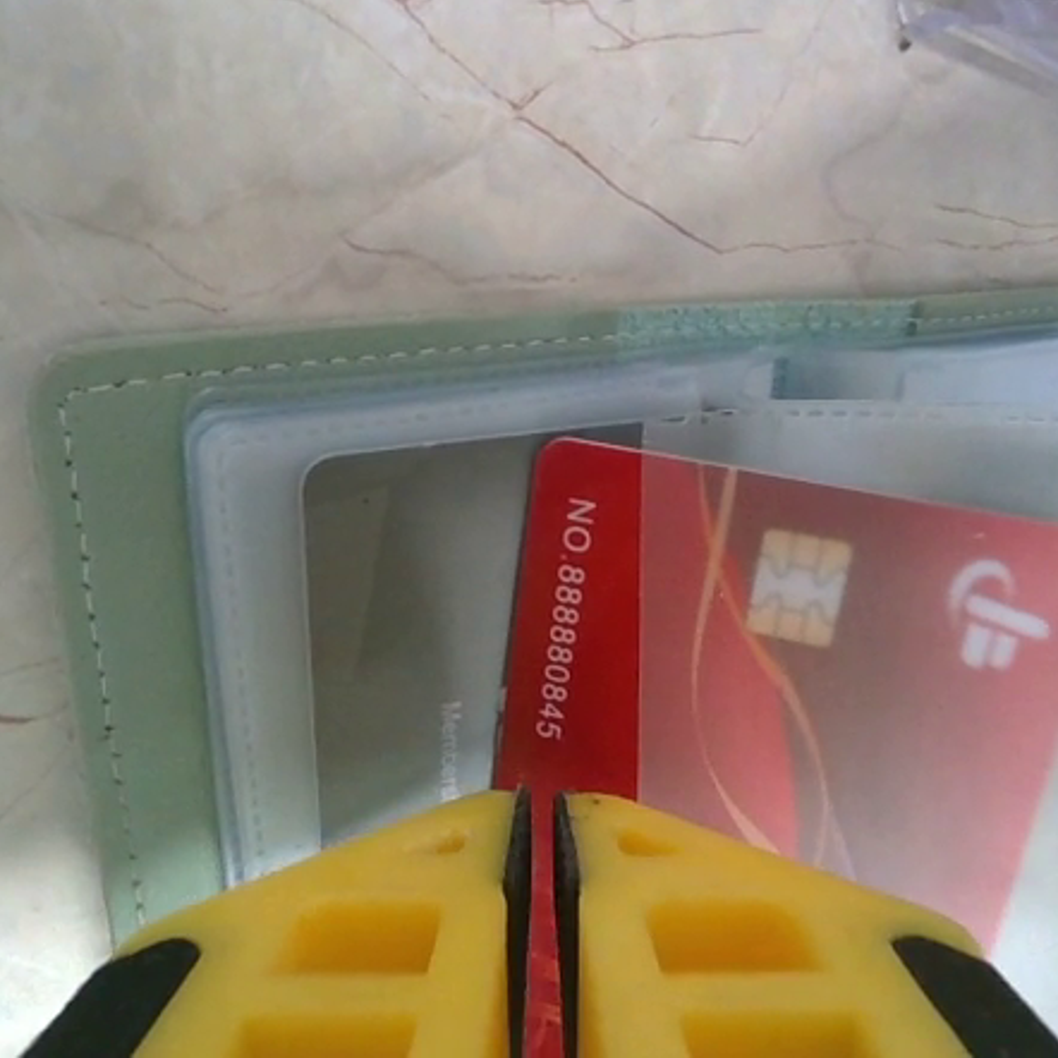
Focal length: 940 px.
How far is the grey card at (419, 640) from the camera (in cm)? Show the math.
Physical size: about 2.2 cm
Opposite edges: (312, 645), (506, 637)
Size in pixels = sqrt((506 - 312)^2 + (645 - 637)^2) = 194 px
Distance from the camera = focal length * physical size / size in pixels = 940 * 2.2 / 194 = 10.7 cm
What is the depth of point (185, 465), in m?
0.09
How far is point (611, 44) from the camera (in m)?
0.10
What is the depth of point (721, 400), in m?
0.11
